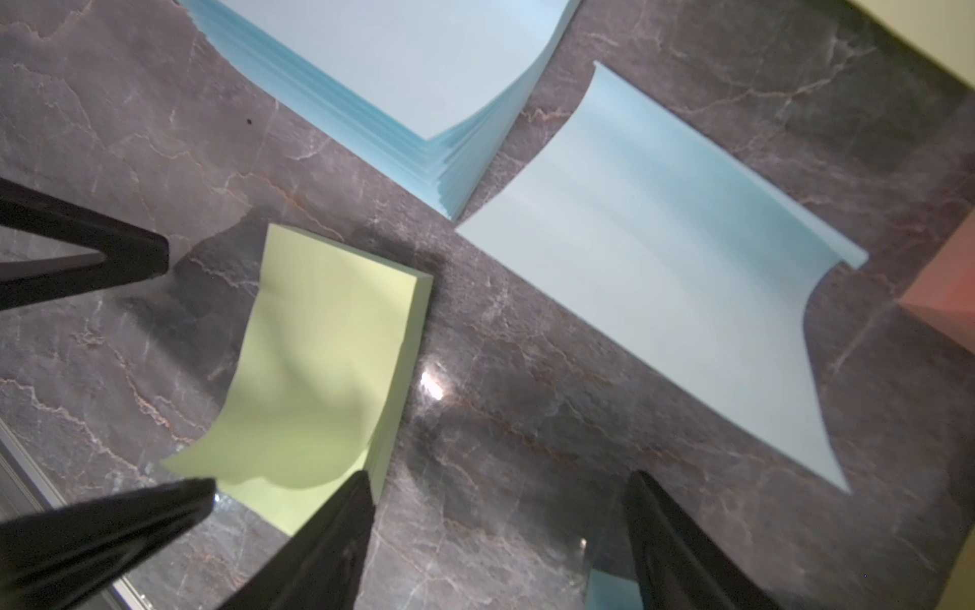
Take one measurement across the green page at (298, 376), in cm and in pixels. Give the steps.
Real size ~ 5.5 cm
Opposite edges: (241, 351), (399, 422)
Size in pixels = sqrt((399 - 241)**2 + (422 - 351)**2) = 173 px
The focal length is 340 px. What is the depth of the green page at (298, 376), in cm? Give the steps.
Distance from the camera = focal length * real size / size in pixels = 340 * 5.5 / 173 = 10.8 cm
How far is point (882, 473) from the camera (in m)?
0.088
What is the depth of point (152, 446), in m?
0.132
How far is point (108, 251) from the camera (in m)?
0.108
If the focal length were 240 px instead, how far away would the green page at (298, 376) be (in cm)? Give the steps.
Distance from the camera = focal length * real size / size in pixels = 240 * 5.5 / 173 = 7.6 cm
